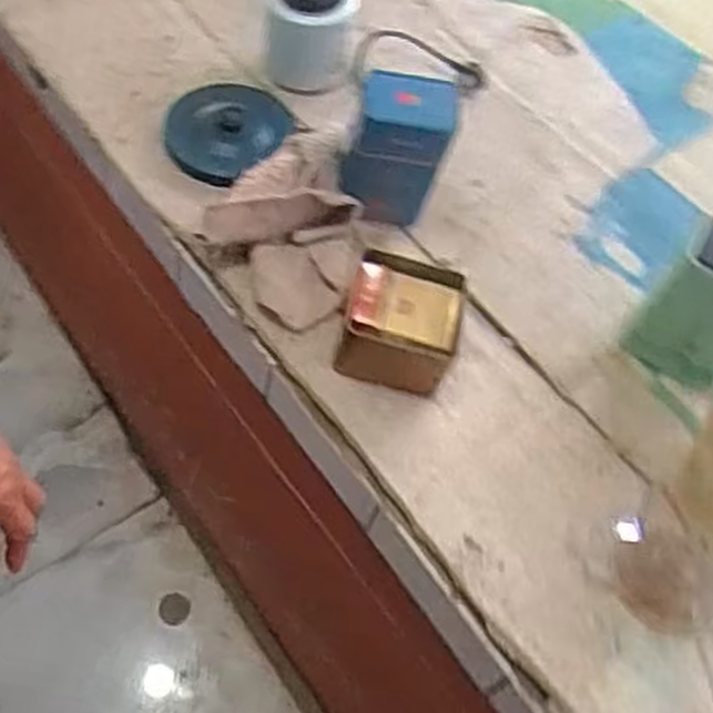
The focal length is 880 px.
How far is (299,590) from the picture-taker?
1265mm

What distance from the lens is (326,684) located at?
1246 millimetres

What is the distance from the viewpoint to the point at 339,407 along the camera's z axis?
75.3 centimetres

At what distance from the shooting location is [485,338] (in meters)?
0.817

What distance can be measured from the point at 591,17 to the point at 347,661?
2.925ft

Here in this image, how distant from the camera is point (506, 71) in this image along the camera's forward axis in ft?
3.269

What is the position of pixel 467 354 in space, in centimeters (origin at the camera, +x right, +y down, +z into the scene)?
(9.6, -0.4, 80.2)

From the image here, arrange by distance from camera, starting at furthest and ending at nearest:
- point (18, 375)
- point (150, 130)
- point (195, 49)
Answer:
point (18, 375) > point (195, 49) > point (150, 130)

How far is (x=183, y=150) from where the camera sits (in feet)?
2.769

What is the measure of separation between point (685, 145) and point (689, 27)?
0.275m

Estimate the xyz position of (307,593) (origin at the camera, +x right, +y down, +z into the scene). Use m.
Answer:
(-0.072, 0.324, 1.264)

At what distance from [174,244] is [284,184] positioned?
120 millimetres

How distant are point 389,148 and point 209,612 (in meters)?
0.779

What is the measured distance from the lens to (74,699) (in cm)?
122.2

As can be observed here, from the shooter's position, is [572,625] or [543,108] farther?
[543,108]

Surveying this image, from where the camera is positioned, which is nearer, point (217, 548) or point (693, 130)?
point (693, 130)

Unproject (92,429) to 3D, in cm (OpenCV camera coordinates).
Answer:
(-41.6, 11.4, 137.0)

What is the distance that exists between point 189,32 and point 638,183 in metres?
0.516

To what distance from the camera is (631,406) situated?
0.806 meters

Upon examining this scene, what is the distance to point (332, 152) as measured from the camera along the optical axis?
836 mm

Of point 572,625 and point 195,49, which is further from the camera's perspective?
point 195,49

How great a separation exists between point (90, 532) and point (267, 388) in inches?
25.67

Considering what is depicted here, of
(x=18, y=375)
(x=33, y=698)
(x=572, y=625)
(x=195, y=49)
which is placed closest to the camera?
(x=572, y=625)
